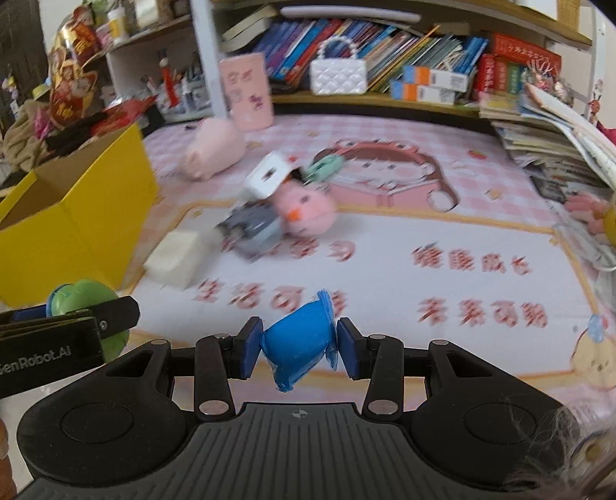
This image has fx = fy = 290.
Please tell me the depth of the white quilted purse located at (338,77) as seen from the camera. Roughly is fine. Around 54 cm
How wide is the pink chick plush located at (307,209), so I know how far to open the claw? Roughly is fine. Around 5 cm
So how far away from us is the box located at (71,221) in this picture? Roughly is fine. Around 20 cm
